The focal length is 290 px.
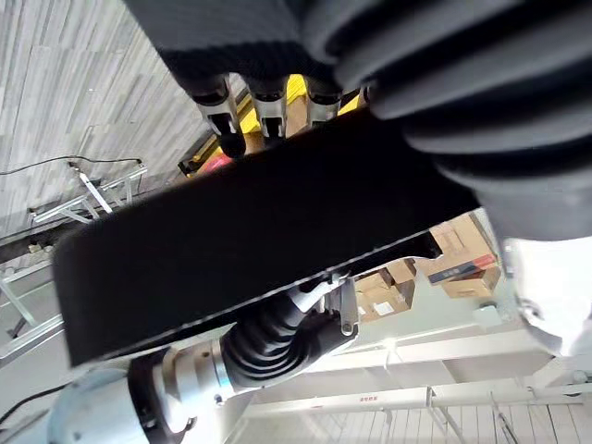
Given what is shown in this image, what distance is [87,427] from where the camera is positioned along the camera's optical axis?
0.597 feet

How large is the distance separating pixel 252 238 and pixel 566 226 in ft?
0.280

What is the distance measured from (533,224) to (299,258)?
65 millimetres

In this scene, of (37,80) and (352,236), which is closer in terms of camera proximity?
(352,236)

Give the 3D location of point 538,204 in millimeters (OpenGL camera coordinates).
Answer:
(56, 8, -68)

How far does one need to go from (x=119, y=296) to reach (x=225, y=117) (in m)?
0.084

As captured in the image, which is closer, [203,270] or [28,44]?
[203,270]

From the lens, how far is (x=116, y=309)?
92 mm

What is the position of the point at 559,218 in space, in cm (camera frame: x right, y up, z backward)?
(6.1, 0.5, -6.9)

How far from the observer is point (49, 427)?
185 millimetres

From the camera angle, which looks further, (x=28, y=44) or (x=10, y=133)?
(x=10, y=133)

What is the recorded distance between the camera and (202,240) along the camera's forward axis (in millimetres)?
94

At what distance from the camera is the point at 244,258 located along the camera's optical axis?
95 millimetres

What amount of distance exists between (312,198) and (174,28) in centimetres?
5.8

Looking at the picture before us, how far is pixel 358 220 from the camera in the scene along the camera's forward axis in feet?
0.320

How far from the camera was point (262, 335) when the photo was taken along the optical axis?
0.608 feet

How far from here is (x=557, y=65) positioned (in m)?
0.040

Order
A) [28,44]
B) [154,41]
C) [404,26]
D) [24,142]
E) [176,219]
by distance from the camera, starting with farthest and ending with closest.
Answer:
1. [24,142]
2. [28,44]
3. [176,219]
4. [154,41]
5. [404,26]

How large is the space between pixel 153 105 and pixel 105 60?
1.438 ft

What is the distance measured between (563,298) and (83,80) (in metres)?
1.564

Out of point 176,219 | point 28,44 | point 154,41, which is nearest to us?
point 154,41

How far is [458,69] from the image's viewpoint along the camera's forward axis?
0.155 ft

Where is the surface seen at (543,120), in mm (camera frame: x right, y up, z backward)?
(40, 20, -49)
